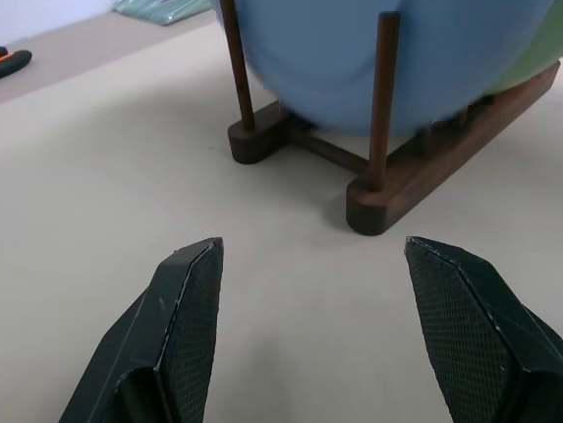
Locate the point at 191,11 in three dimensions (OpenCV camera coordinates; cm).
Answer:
(-11.7, -25.8, 49.9)

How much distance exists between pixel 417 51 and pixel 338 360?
113 millimetres

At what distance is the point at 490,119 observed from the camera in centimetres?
22.4

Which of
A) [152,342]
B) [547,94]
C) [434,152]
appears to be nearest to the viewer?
[152,342]

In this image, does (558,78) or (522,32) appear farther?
(558,78)

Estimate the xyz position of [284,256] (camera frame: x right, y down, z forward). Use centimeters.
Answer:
(0.1, 2.0, 17.8)

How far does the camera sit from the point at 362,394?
11.8cm

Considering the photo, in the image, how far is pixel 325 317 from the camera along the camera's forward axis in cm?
14.6

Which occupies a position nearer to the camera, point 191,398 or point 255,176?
point 191,398

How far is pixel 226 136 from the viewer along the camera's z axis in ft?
0.869

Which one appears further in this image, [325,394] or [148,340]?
[325,394]

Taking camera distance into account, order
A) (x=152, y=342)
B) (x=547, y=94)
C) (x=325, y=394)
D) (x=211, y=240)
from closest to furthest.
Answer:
(x=152, y=342), (x=211, y=240), (x=325, y=394), (x=547, y=94)

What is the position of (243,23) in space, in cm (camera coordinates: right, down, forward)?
(-1.9, -9.6, 19.7)

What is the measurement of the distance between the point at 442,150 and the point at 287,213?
0.087 metres

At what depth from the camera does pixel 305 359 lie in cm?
13.1

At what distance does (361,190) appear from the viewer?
0.183 metres

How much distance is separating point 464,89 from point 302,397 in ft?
0.426

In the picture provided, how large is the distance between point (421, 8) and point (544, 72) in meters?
0.181

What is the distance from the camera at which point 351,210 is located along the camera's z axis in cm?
18.3

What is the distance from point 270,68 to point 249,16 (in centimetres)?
2.7

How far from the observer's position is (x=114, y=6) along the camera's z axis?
0.562 metres

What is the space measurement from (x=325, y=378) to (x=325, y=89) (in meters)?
0.128

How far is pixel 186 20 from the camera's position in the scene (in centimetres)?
49.3
